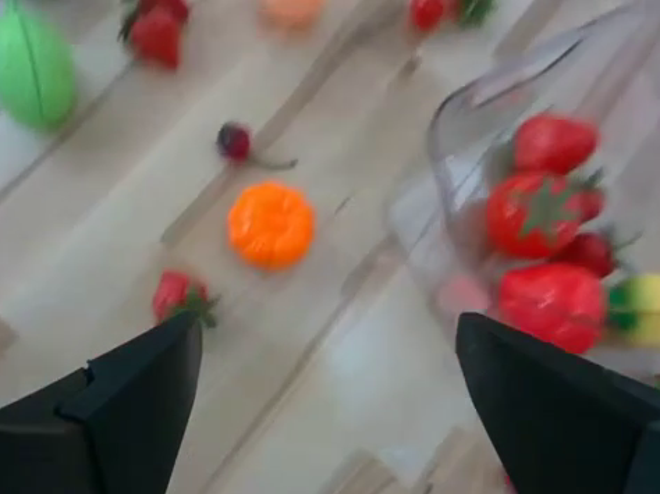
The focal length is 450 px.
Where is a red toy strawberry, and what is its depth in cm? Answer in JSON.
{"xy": [180, 295], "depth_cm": 25.3}
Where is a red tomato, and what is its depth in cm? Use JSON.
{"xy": [532, 217], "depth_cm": 26.6}
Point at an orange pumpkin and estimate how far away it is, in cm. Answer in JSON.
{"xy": [273, 213], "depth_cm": 26.0}
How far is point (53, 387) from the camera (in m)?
0.067
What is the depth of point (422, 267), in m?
0.303
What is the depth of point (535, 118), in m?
0.297
